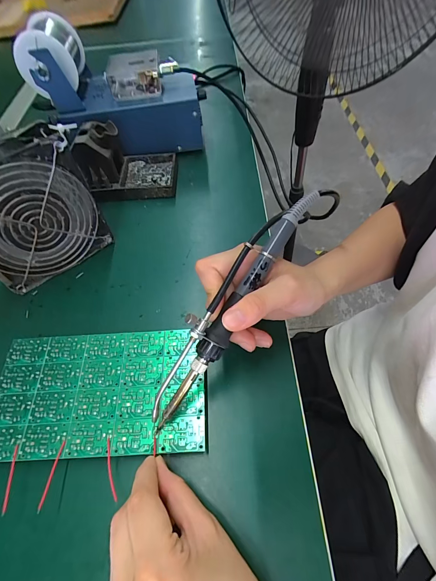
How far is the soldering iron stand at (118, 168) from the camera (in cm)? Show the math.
Edges: (73, 158), (176, 158)
True span across the view ~ 13.3 cm
Span in pixels = 176 - 73 = 103 px
Focal length ~ 290 px
Depth = focal length * true span / span in pixels = 290 * 13.3 / 103 = 37.4 cm
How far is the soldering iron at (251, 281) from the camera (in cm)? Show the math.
Edges: (338, 194), (155, 429)
True span across the view ~ 21.6 cm
Span in pixels = sqrt((338 - 155)**2 + (429 - 194)**2) = 298 px
Depth = focal length * true span / span in pixels = 290 * 21.6 / 298 = 21.0 cm
